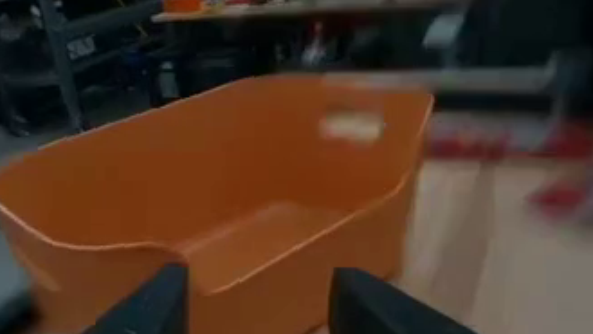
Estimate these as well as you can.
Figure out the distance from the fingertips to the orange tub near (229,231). Approximately 15.3 in.
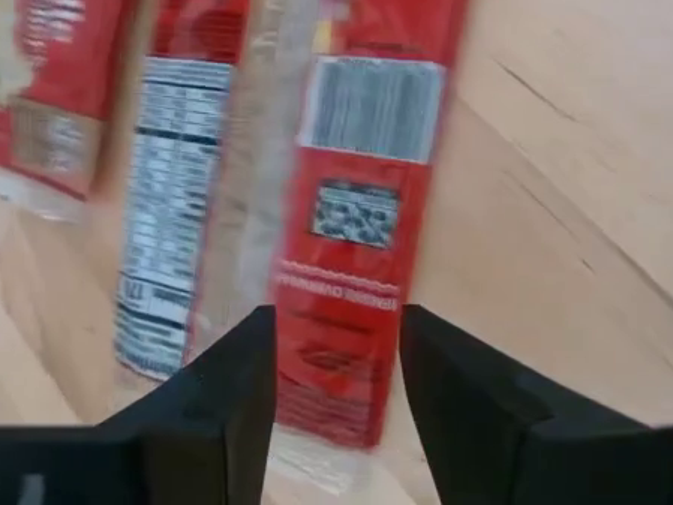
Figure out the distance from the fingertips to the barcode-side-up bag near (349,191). Approximately 1.9 in.
